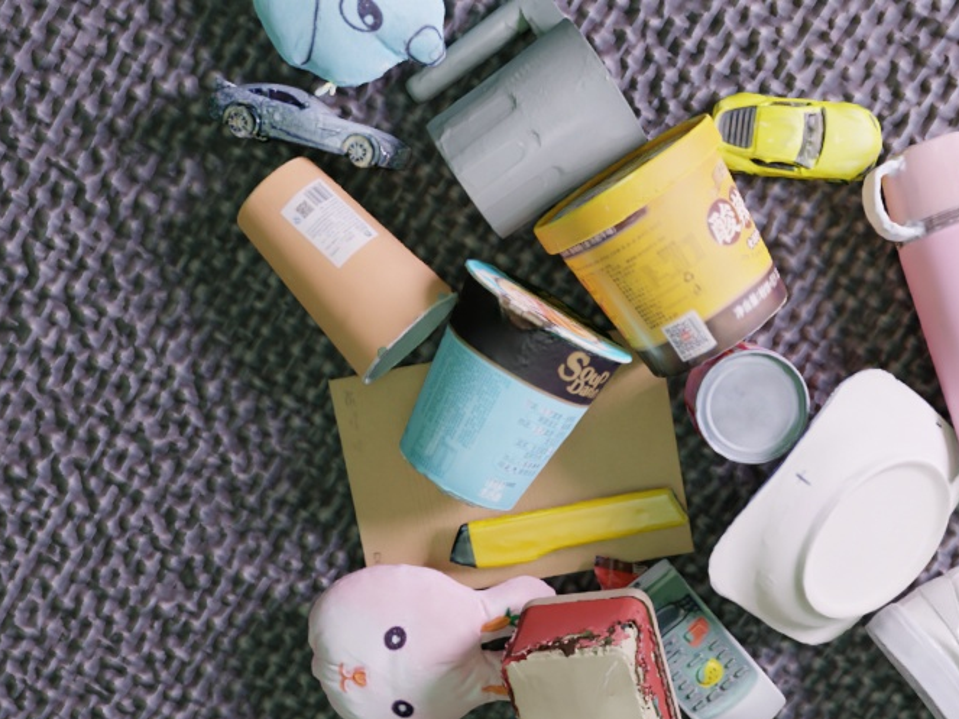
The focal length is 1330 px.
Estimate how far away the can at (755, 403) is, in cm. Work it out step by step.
Opposite edges: (685, 403), (810, 403)
True size: about 7.5 cm
Apparent size = 810 - 685 = 125 px
Distance from the camera = focal length * true size / apparent size = 1330 * 7.5 / 125 = 79.8 cm
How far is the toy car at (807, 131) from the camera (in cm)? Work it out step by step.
Opposite edges: (718, 130), (882, 146)
True size: about 9.9 cm
Apparent size = sqrt((882 - 718)^2 + (146 - 130)^2) = 165 px
Distance from the camera = focal length * true size / apparent size = 1330 * 9.9 / 165 = 79.8 cm
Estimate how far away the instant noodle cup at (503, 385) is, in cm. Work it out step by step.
Opposite edges: (557, 305), (441, 491)
True size: about 12.9 cm
Apparent size = sqrt((557 - 441)^2 + (491 - 305)^2) = 219 px
Distance from the camera = focal length * true size / apparent size = 1330 * 12.9 / 219 = 78.3 cm
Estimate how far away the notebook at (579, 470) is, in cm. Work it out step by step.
Opposite edges: (347, 477), (683, 477)
True size: about 21.4 cm
Apparent size = 683 - 347 = 336 px
Distance from the camera = focal length * true size / apparent size = 1330 * 21.4 / 336 = 84.7 cm
